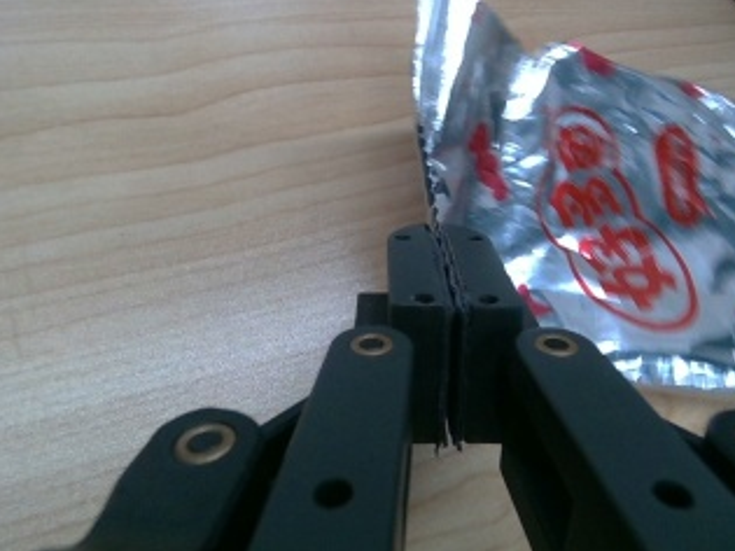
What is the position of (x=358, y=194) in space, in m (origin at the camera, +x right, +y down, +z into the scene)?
(-0.002, -0.021, 0.135)

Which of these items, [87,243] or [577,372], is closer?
[577,372]

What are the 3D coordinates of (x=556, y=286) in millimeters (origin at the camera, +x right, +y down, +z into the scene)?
(46, 3, 119)

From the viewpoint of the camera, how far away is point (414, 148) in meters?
0.147

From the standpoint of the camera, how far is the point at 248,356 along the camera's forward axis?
0.363 feet

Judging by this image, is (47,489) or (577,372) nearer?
(577,372)

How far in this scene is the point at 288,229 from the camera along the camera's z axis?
12.6cm

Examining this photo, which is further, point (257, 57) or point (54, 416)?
point (257, 57)

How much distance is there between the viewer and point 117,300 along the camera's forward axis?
111 millimetres

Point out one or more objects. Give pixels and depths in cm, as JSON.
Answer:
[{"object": "packet", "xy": [652, 229], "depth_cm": 13.7}]

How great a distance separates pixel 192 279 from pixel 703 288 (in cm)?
13.0

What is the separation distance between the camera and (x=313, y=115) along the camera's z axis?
0.473ft

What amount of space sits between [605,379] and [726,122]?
155mm

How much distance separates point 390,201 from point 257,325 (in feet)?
0.160

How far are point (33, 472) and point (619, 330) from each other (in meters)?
0.123

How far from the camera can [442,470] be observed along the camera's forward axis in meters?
0.106

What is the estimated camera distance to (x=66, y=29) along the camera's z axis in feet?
0.459

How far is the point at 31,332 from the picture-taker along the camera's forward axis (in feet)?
0.342
